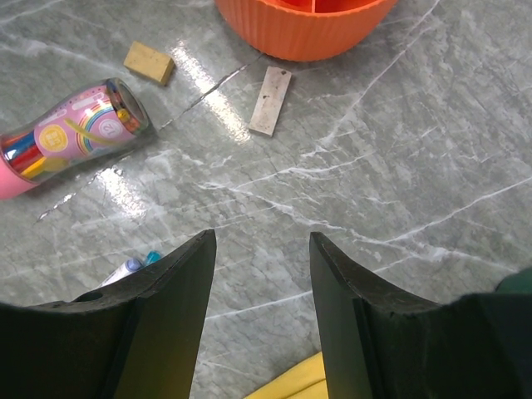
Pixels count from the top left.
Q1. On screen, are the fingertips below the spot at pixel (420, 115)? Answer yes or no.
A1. yes

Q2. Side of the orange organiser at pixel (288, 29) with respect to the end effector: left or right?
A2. right

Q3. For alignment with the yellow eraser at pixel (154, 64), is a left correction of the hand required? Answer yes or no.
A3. yes

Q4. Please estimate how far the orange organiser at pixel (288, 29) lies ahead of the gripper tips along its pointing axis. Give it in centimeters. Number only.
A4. 13

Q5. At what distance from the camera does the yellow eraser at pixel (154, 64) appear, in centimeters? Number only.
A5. 26

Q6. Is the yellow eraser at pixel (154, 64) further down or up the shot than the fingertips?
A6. up

